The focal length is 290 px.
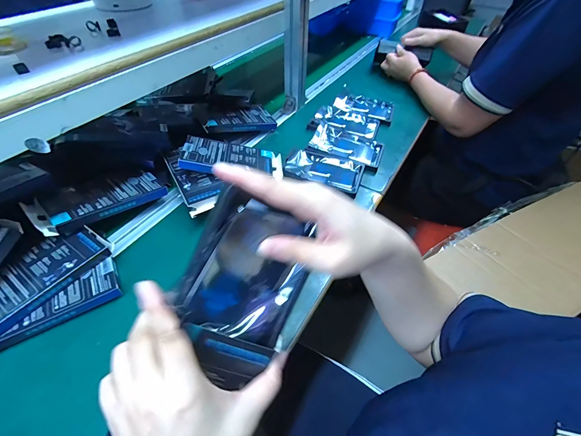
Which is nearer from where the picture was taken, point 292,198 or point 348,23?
point 292,198

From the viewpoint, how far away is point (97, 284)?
395 millimetres

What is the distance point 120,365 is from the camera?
0.701 ft

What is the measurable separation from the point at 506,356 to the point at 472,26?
85.46 inches

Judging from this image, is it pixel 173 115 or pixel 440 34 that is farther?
pixel 440 34

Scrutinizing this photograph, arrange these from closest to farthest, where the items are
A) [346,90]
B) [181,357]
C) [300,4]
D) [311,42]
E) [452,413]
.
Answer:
[181,357] < [452,413] < [300,4] < [346,90] < [311,42]

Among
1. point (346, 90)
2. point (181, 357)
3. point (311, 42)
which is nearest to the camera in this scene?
point (181, 357)

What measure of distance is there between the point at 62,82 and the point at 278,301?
0.349m

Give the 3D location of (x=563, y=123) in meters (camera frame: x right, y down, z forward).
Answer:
(0.565, -0.196, 0.603)

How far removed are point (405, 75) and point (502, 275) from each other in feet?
2.056

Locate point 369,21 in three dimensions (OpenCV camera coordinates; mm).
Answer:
(311, -774, 1151)

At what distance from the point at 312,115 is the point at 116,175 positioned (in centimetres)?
45.1

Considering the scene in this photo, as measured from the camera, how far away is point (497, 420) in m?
0.200

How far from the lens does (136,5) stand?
1.781 ft

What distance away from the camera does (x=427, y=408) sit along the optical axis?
248 mm

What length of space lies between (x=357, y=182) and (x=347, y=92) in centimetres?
33.4

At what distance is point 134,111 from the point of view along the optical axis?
648mm

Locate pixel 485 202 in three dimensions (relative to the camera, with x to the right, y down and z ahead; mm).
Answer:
(511, -39, 762)

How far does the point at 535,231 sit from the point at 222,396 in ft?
1.989

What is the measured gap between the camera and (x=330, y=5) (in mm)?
1205

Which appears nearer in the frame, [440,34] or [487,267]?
[487,267]

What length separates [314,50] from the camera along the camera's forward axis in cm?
112.4

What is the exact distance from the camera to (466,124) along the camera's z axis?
66.9cm
